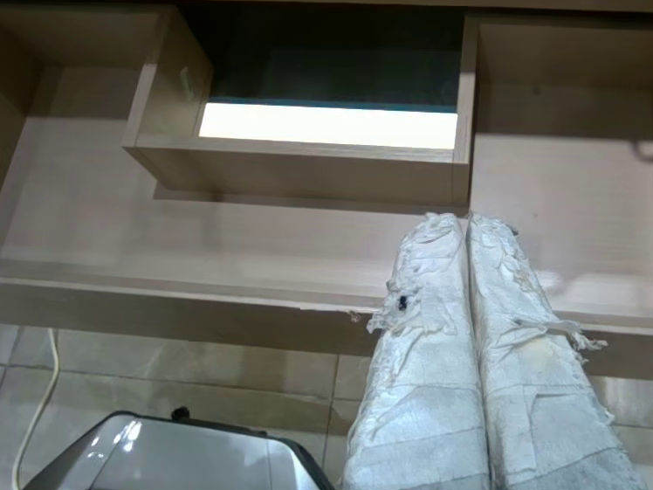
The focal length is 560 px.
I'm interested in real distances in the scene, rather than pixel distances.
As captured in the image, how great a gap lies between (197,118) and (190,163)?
0.528ft

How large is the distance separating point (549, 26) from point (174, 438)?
2.190 ft

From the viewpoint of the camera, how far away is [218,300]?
52.3 centimetres

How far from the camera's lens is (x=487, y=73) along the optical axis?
760 millimetres

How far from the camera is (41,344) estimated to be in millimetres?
1068

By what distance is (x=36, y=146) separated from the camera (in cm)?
89.5

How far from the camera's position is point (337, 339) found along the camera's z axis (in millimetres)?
601

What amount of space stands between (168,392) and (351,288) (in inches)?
17.44

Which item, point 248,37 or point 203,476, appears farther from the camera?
point 248,37

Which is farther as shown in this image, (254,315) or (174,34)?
(174,34)

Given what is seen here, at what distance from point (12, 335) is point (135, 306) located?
62.8 cm

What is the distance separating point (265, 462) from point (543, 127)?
560mm

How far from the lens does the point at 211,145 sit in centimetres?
68.8

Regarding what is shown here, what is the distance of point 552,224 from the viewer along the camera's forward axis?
0.685 m

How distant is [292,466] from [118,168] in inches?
19.07

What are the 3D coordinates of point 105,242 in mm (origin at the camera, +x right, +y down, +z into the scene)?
(-294, -3, 811)

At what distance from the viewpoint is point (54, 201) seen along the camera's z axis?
0.852m

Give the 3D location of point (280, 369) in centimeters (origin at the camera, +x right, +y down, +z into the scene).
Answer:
(-7.4, 20.9, 95.5)

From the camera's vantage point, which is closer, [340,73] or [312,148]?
[312,148]

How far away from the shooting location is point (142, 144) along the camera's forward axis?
708mm

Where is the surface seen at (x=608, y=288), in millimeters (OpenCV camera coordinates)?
(342, 53, 639)
